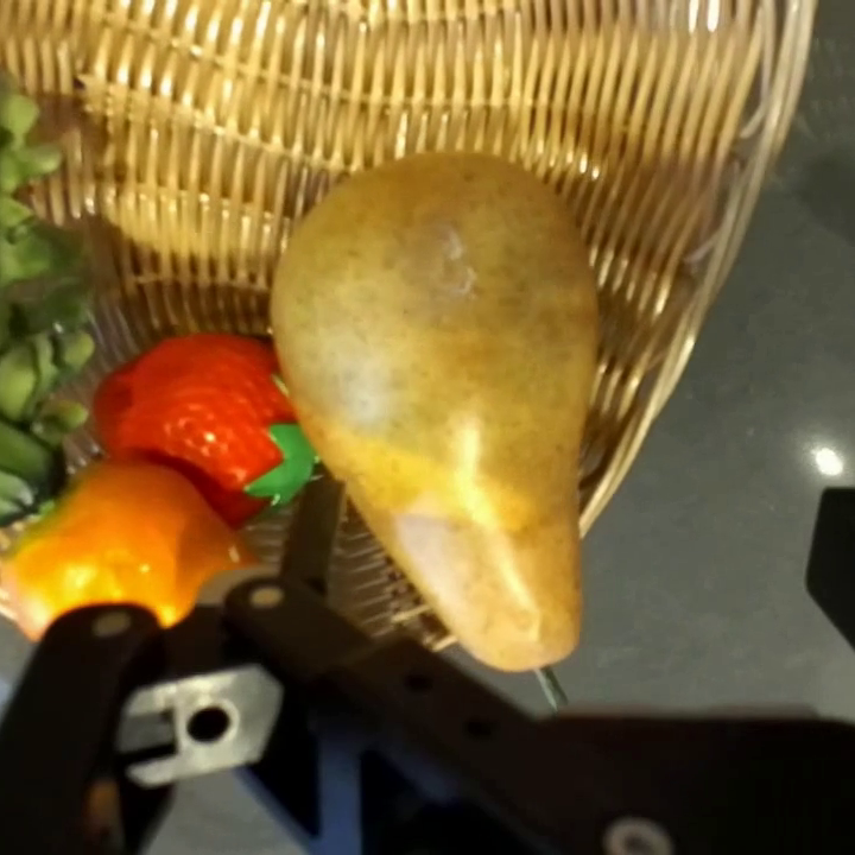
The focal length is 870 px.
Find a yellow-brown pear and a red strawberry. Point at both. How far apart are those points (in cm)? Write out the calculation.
Yellow-brown pear: pixel (436, 286), depth: about 14.4 cm
Red strawberry: pixel (192, 405), depth: about 17.6 cm
Offset across the image: about 5.2 cm
Depth offset = 17.6 - 14.4 = 3.2 cm
Distance = sqrt(offset across the image^2 + depth offset^2) = sqrt(5.2^2 + 3.2^2) = 6.1 cm
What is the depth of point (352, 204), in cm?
15.6
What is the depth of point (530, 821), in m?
0.071
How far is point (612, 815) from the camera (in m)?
0.071
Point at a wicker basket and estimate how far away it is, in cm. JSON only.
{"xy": [219, 99], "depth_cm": 18.5}
